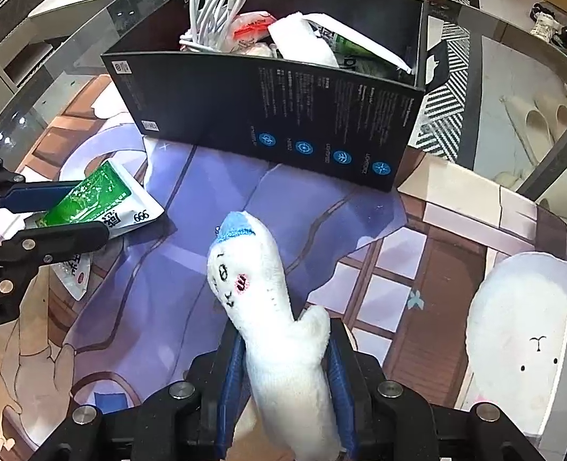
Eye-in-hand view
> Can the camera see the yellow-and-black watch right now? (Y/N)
N
